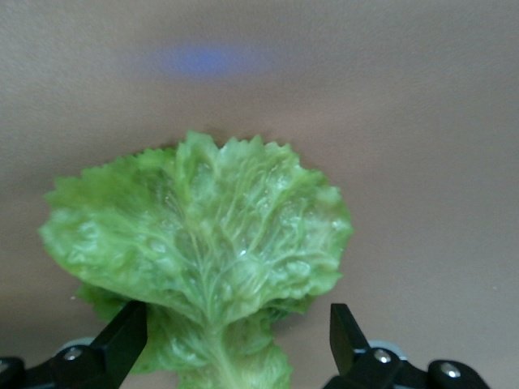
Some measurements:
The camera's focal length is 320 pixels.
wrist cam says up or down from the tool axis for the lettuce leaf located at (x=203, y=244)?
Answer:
up
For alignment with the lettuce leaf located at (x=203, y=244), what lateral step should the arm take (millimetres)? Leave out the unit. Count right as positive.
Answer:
-11
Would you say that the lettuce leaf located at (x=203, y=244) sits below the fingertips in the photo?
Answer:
no
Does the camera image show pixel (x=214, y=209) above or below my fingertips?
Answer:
above
